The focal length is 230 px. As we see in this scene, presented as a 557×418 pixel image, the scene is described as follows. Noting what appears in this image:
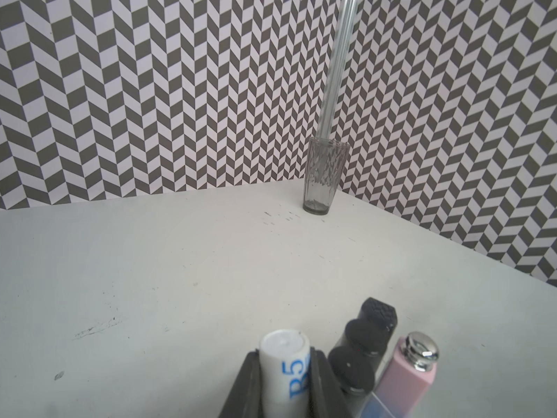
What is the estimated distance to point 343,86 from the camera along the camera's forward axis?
2.269ft

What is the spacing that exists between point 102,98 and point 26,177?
0.163 metres

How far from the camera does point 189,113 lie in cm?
48.4

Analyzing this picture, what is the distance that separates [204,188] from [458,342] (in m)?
0.513

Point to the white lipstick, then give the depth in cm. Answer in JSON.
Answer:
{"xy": [284, 366], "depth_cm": 7.8}

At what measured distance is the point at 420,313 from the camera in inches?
10.84

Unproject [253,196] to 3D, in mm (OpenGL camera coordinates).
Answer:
(-52, 22, -513)

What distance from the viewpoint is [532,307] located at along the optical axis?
1.069 feet

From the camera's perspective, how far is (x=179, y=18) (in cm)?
42.0

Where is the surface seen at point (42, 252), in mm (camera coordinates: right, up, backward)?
(-278, -49, -271)

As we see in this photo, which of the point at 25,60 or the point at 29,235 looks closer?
the point at 29,235

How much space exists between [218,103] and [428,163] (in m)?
0.498

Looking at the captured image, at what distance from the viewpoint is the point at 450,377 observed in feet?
0.685

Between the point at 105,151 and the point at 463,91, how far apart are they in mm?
708

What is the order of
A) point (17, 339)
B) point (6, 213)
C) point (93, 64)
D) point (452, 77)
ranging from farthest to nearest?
point (452, 77) > point (93, 64) > point (6, 213) > point (17, 339)

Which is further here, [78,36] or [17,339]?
[78,36]

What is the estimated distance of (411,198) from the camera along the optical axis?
60.4 centimetres

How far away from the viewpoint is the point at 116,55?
0.386 m
